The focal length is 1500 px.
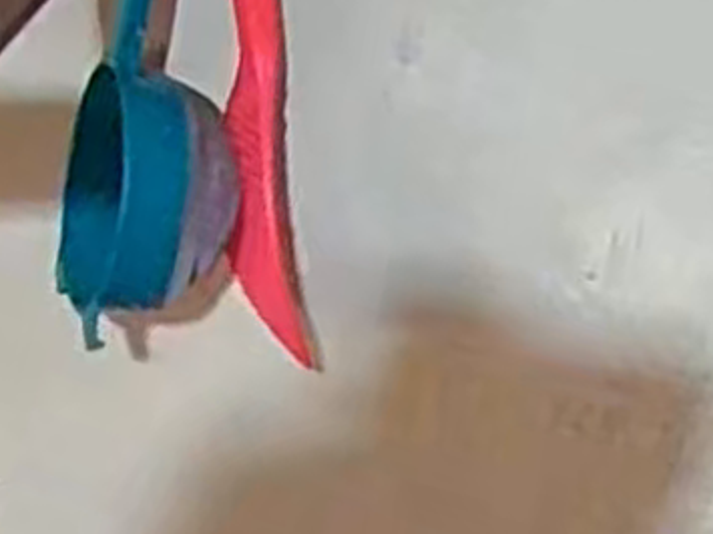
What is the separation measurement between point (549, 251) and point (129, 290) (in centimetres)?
16.7

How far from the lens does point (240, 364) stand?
1.865 feet

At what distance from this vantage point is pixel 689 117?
0.531m

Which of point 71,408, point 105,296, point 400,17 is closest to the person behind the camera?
point 105,296

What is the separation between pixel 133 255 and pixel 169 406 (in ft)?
0.429

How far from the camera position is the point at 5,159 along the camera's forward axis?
54.6 centimetres

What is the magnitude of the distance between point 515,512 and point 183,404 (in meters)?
0.138

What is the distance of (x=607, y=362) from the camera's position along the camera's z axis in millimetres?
570

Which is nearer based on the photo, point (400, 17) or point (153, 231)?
point (153, 231)

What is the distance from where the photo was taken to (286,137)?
52.9 centimetres

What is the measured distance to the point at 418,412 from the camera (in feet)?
1.885

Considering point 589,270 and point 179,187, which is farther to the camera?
point 589,270

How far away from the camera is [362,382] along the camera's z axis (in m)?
0.570

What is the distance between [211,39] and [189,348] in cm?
12.3

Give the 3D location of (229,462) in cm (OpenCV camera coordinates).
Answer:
(-5.0, 7.6, 58.8)

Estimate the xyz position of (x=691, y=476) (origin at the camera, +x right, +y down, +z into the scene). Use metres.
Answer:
(0.131, 0.082, 0.593)

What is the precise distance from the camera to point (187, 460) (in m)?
0.590

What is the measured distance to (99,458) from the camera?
0.592m

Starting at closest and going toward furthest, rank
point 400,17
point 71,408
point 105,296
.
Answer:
point 105,296
point 400,17
point 71,408

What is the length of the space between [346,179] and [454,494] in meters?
0.139

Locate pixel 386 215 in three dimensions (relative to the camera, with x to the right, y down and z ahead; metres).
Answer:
(0.011, -0.019, 0.545)

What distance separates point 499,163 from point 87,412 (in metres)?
0.187
